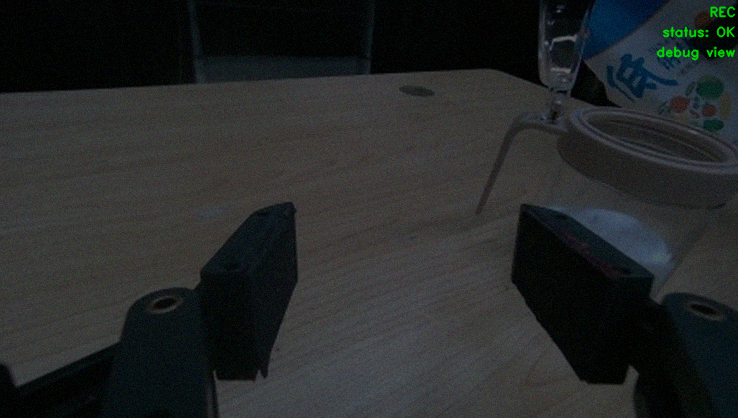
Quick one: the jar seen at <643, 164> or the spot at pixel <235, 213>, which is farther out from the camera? spot at pixel <235, 213>
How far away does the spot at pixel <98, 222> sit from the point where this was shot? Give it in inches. 8.9
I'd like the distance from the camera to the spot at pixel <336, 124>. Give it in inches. 15.5
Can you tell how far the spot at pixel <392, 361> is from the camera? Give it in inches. 6.7
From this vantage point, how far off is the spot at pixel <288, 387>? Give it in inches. 6.1
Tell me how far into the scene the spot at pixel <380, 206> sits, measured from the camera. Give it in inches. 10.8
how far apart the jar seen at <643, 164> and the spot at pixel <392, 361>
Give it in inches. 5.4
